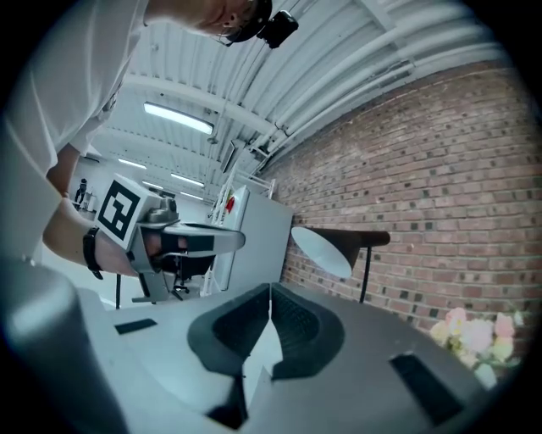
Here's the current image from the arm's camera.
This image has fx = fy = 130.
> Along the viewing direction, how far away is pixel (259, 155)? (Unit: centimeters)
199
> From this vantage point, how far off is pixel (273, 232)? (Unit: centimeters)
109
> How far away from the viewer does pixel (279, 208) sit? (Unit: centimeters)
114
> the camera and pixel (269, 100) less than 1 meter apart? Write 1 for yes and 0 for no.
0
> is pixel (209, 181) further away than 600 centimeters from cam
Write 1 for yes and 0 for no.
0
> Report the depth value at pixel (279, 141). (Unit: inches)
62
